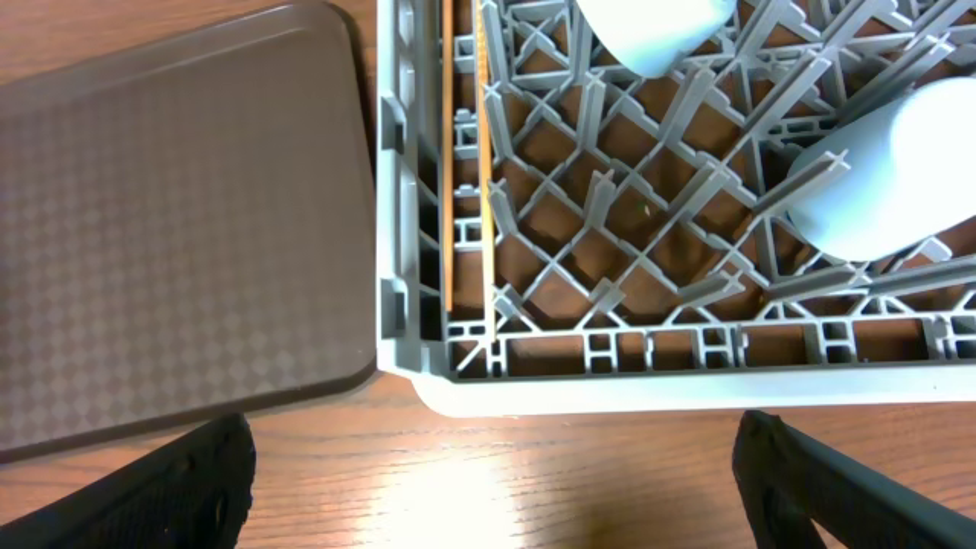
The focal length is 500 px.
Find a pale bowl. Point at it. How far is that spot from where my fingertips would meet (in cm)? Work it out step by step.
Where the fingertips would meet: pixel (482, 453), depth ≈ 9.5 cm
Pale bowl: pixel (900, 183), depth ≈ 22.4 cm
Ahead = object depth - fingertip depth = 22.4 - 9.5 = 12.9 cm
Right of the fingertips ≈ 19.1 cm
Down from the fingertips ≈ -7.5 cm
Total distance = √(ahead² + right² + down²) = √(12.9² + 19.1² + (-7.5)²) = 24.2 cm
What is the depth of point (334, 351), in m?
0.34
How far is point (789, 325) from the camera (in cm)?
29.4
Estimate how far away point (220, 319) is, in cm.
35.1
